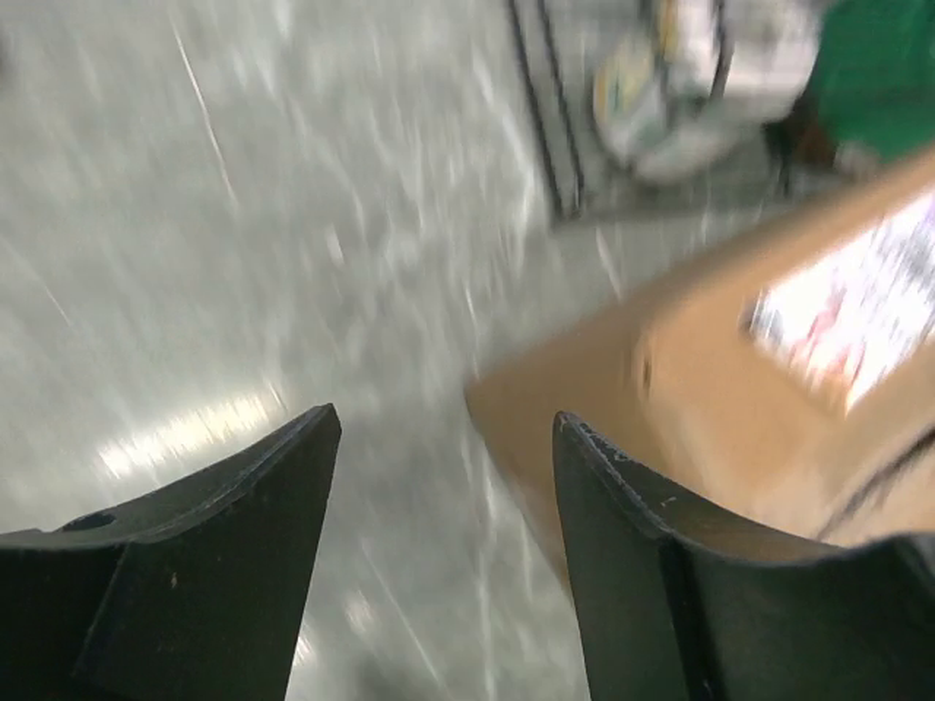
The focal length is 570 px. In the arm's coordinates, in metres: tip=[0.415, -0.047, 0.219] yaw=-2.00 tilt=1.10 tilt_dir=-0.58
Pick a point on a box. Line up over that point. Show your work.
Box: pixel (669, 373)
Spot straight below the gripper: (359, 447)
Gap right in the picture ≈ 0.081 m
Gap up in the picture ≈ 0.020 m
Picture right, in the arm's axes = (cos(yaw), sin(yaw)) = (cos(-2.00), sin(-2.00)) = (-0.416, -0.909)
Picture up, in the arm's axes = (-sin(yaw), cos(yaw)) = (0.909, -0.416)
Move = gap right · picture right + gap up · picture up = 0.081 · (-0.416, -0.909) + 0.020 · (0.909, -0.416) = (-0.016, -0.082) m
Goal = tip + move = (0.415, -0.047) + (-0.016, -0.082) = (0.399, -0.129) m
Length of the move = √((-0.016)² + (-0.082)²) = 0.084 m
Lined up to begin with (within 0.02 m)? 0.084 ≥ 0.02, so no
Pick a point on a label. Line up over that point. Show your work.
Label: pixel (852, 314)
Spot straight below the gripper: (359, 447)
Gap right in the picture ≈ 0.164 m
Gap up in the picture ≈ 0.048 m
Picture right, in the arm's axes = (cos(yaw), sin(yaw)) = (cos(-2.00), sin(-2.00)) = (-0.416, -0.909)
Picture up, in the arm's axes = (-sin(yaw), cos(yaw)) = (0.909, -0.416)
Move = gap right · picture right + gap up · picture up = 0.164 · (-0.416, -0.909) + 0.048 · (0.909, -0.416) = (-0.025, -0.169) m
Goal = tip + move = (0.415, -0.047) + (-0.025, -0.169) = (0.390, -0.216) m
Length of the move = √((-0.025)² + (-0.169)²) = 0.171 m
Lined up to begin with (within 0.02 m)? 0.171 ≥ 0.02, so no
